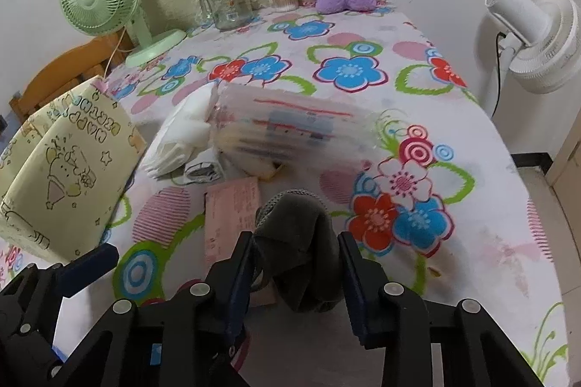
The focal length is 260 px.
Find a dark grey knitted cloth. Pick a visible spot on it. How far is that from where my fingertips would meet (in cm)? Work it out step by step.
Where the fingertips would meet: at (297, 245), depth ~ 12.9 cm
Dark grey knitted cloth: at (300, 247), depth ~ 9.6 cm
Forward = object depth - fingertip depth = 9.6 - 12.9 = -3.3 cm
Right of the fingertips ~ 0.1 cm
Down from the fingertips ~ -0.9 cm
Straight-line distance = sqrt(forward**2 + right**2 + down**2) = sqrt((-3.3)**2 + 0.1**2 + (-0.9)**2) = 3.4 cm
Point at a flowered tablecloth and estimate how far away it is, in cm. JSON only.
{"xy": [447, 101], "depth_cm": 21.1}
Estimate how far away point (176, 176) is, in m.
0.214
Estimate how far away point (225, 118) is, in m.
0.159
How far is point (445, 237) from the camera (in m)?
0.134
